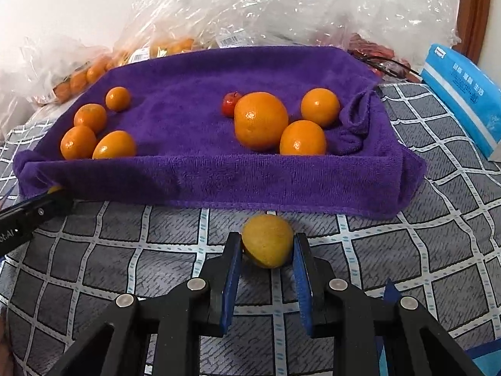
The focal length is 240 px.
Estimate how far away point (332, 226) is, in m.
0.134
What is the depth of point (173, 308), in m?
0.062
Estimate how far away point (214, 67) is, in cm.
27.0
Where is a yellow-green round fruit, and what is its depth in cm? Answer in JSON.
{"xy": [266, 234], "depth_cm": 11.0}
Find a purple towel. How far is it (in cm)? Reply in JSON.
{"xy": [191, 161], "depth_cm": 12.7}
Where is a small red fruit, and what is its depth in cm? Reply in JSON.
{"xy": [227, 102], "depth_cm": 19.9}
